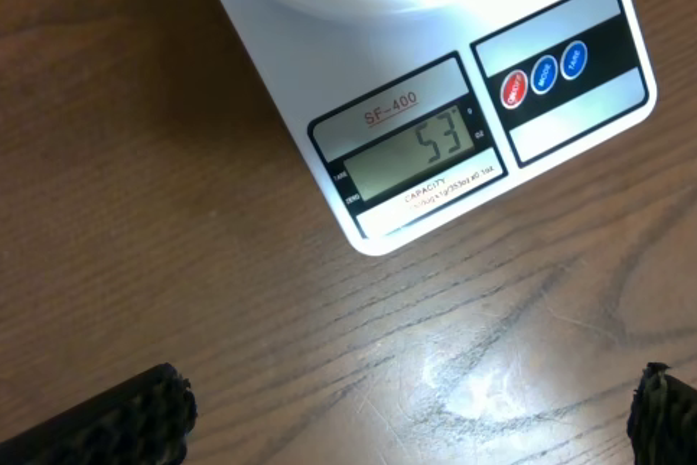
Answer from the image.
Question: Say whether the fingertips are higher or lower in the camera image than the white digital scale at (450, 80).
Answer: lower

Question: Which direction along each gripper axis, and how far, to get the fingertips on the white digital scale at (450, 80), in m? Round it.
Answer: right by 0.01 m; up by 0.05 m; forward by 0.12 m

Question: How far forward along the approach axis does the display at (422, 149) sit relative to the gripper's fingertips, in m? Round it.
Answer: 0.12 m

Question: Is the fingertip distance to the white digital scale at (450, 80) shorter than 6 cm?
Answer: no

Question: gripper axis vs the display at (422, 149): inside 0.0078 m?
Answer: no

